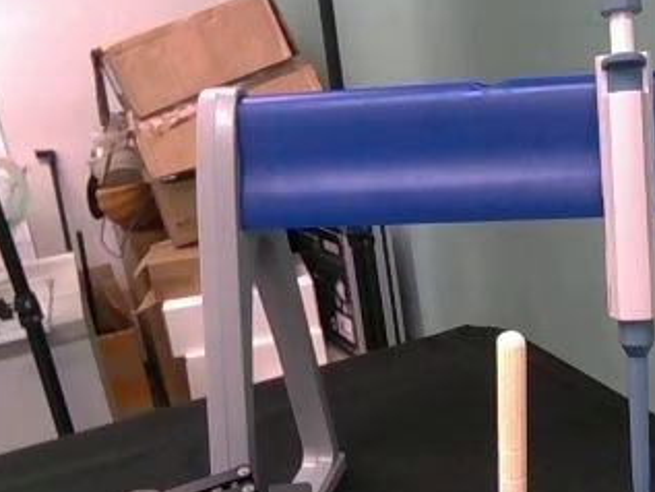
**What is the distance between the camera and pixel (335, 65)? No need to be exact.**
Looks like 1.06 m.

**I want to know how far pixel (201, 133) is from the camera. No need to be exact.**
Roughly 0.43 m from the viewpoint.

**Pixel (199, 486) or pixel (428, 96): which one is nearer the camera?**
It looks like pixel (199, 486) is nearer.

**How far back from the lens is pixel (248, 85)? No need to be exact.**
Its depth is about 1.77 m.

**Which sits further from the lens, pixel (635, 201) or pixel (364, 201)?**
Pixel (364, 201), by depth.

